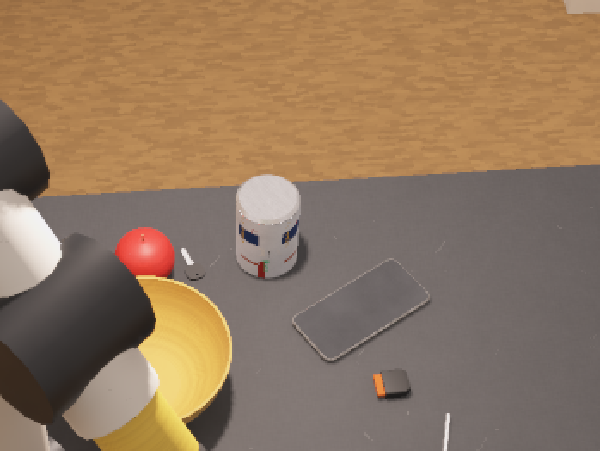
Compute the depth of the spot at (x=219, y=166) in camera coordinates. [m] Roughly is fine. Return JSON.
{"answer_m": 2.8}
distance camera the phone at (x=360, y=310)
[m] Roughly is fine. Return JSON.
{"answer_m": 1.6}
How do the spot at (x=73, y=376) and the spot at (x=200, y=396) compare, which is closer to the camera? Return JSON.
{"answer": "spot at (x=73, y=376)"}
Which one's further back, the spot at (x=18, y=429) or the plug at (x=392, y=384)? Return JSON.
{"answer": "plug at (x=392, y=384)"}
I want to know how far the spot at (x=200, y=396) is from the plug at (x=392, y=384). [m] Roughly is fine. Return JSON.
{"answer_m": 0.2}
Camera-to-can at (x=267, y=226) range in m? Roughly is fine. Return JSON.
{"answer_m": 1.5}
